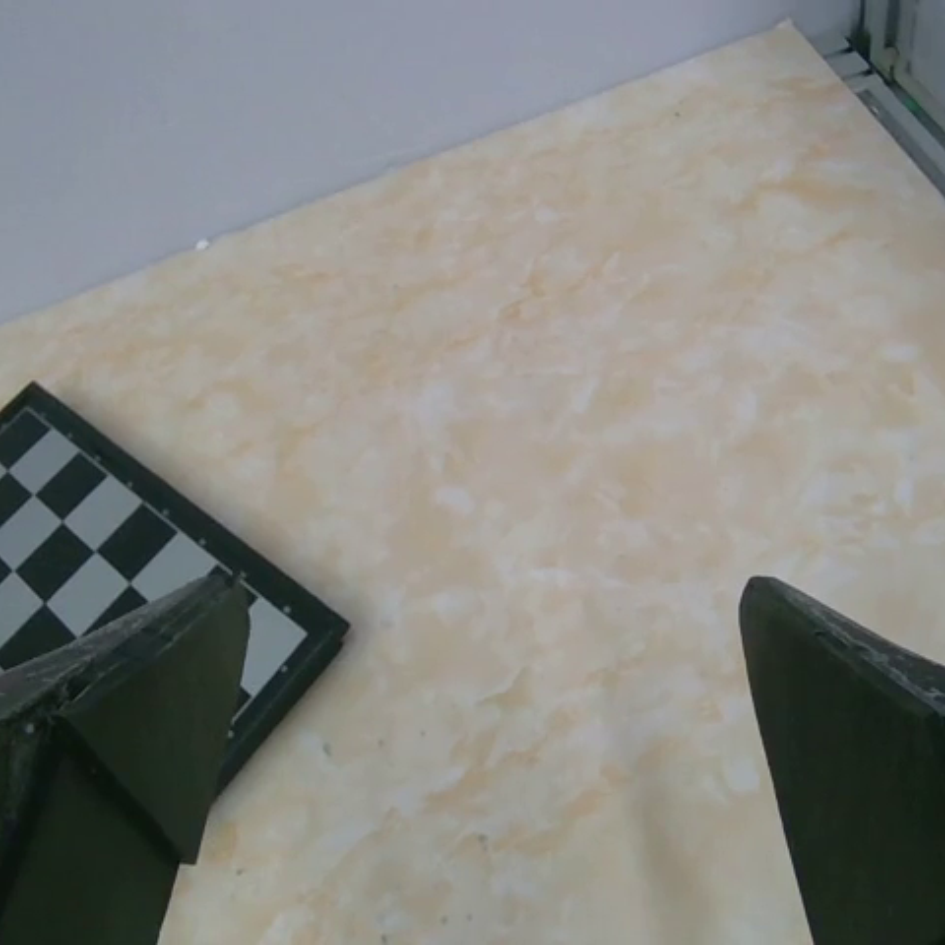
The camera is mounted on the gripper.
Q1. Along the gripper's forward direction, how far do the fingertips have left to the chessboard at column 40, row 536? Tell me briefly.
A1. Something like 0.199 m.

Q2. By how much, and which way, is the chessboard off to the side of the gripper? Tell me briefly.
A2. 0.256 m to the left, more or less.

